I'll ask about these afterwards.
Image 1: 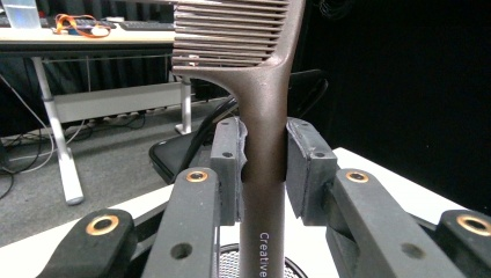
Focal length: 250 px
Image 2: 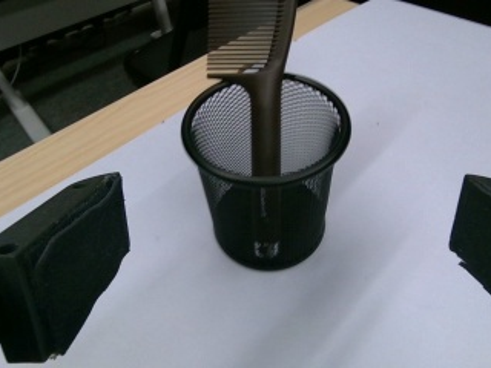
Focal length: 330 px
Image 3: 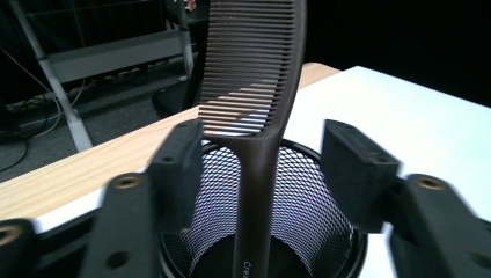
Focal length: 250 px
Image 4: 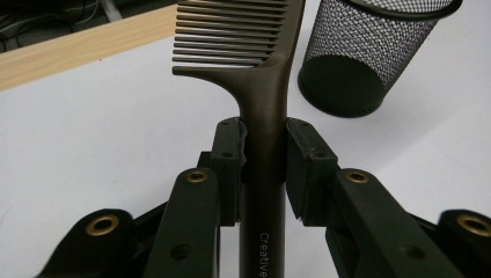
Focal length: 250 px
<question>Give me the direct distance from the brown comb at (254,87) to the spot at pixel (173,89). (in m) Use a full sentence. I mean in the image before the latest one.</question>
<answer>The distance from the brown comb at (254,87) to the spot at pixel (173,89) is 0.82 metres.</answer>
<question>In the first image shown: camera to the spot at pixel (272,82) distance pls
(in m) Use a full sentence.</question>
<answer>The spot at pixel (272,82) is at a depth of 0.10 metres.</answer>
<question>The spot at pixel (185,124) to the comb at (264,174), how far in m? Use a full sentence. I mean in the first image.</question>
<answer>As the crow flies, the spot at pixel (185,124) to the comb at (264,174) is 1.69 metres.</answer>
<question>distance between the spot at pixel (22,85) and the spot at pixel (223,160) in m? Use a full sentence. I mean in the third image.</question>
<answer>The distance from the spot at pixel (22,85) to the spot at pixel (223,160) is 1.86 metres.</answer>
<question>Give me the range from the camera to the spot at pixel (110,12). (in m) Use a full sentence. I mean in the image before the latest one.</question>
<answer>The depth at the spot at pixel (110,12) is 1.55 metres.</answer>
